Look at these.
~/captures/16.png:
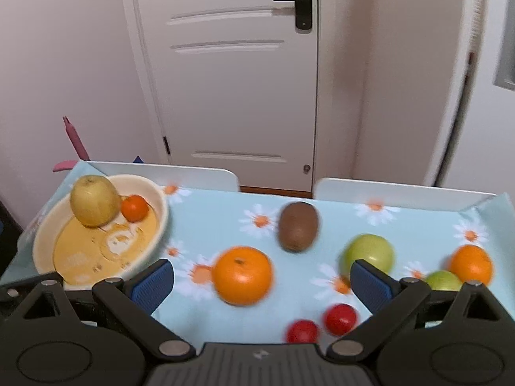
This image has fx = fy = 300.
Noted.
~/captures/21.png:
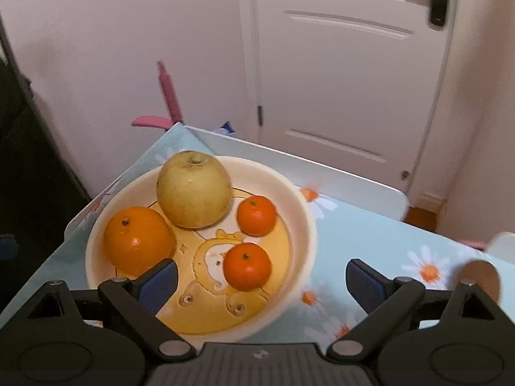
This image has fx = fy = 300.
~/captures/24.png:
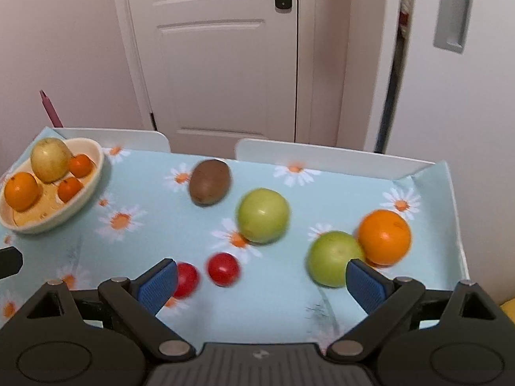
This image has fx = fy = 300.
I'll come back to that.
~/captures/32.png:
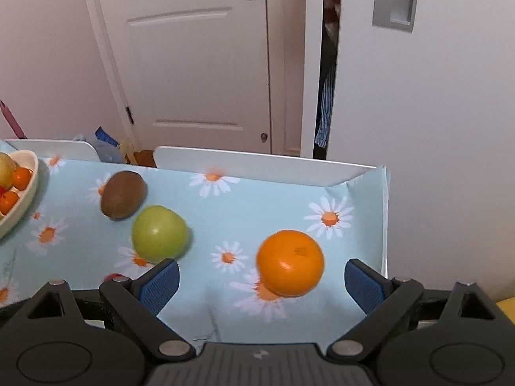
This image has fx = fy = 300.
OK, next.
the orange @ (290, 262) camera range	238 mm
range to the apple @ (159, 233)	258 mm
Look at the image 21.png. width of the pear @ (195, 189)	67 mm
